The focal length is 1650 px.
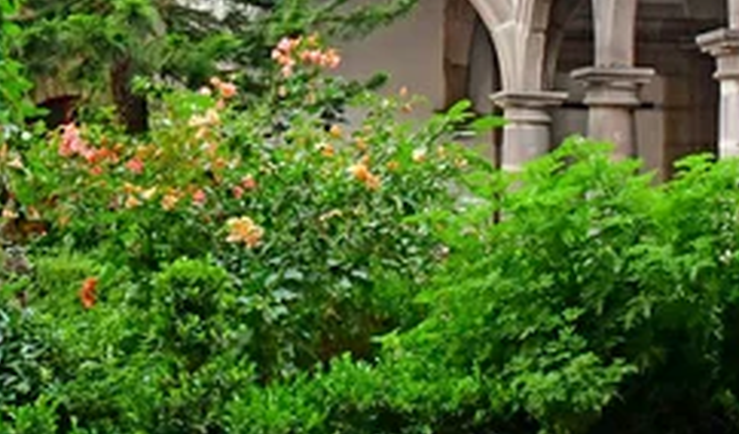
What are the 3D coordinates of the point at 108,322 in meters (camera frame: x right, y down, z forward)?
(-0.62, 0.25, 3.90)

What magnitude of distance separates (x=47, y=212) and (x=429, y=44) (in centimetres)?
1026

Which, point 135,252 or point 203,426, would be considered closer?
point 203,426

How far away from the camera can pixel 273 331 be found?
4.27 meters

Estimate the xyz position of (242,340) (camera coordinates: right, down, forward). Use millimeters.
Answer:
(-281, 272, 3668)

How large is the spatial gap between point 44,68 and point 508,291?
557 centimetres

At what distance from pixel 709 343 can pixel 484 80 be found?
12.5 m

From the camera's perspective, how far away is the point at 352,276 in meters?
4.59

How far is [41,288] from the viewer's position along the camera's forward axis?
490 cm

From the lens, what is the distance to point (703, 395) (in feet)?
10.7

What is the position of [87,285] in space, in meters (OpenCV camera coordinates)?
(-0.83, 0.20, 4.84)

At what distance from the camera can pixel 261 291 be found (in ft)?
14.2

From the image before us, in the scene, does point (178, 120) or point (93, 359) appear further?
point (178, 120)

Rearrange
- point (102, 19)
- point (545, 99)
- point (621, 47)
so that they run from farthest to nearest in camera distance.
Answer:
point (545, 99) > point (621, 47) > point (102, 19)

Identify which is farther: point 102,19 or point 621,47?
point 621,47

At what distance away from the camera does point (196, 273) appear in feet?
11.0

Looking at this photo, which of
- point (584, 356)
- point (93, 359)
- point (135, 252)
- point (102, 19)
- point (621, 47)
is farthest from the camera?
point (621, 47)

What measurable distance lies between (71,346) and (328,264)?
1.04m

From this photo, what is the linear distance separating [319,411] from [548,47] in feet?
31.4

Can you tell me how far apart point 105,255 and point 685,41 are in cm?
1059

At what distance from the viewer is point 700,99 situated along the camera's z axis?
15.0 meters

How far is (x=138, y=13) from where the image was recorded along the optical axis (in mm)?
8227

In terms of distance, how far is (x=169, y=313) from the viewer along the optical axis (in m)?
3.37
